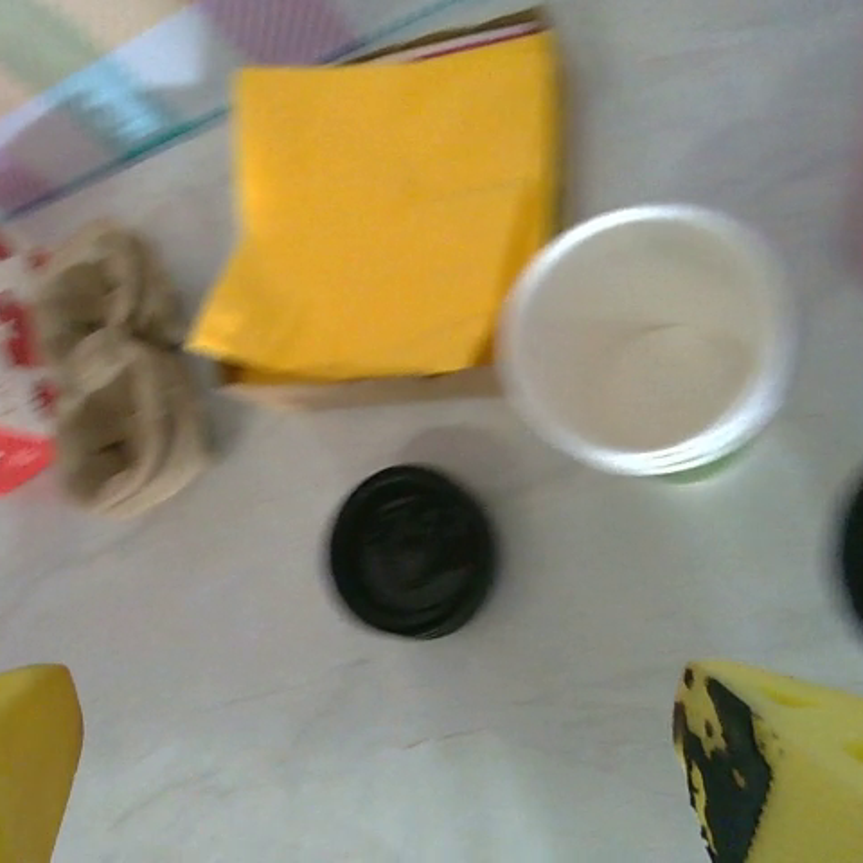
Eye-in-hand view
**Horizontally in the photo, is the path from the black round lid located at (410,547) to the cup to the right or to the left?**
right

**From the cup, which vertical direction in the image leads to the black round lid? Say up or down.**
down

